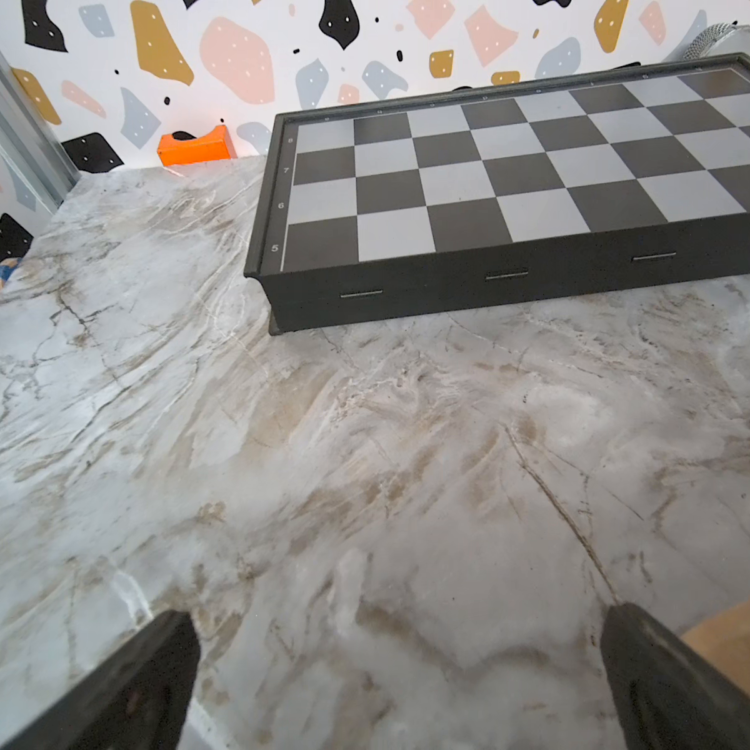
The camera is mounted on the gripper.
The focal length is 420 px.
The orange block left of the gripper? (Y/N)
Y.

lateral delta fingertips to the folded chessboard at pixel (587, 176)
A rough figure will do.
Right 4 in.

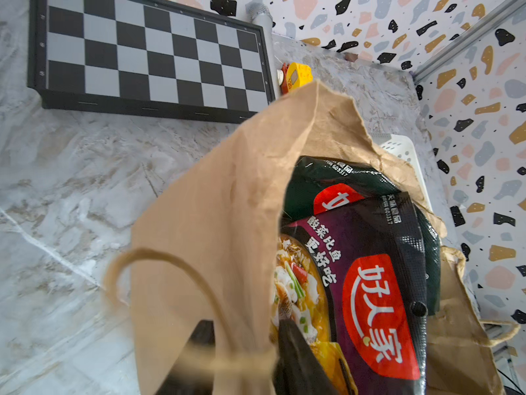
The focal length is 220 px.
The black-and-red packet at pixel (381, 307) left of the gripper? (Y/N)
N.

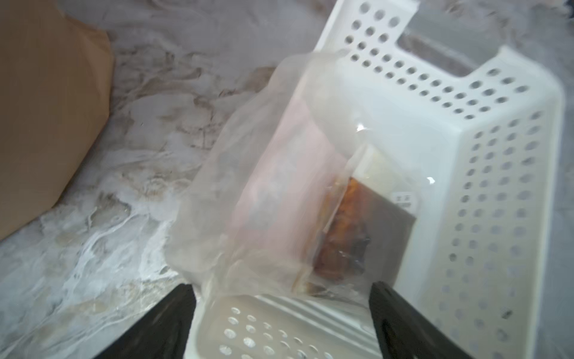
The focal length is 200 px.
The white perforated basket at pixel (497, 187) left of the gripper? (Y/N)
N.

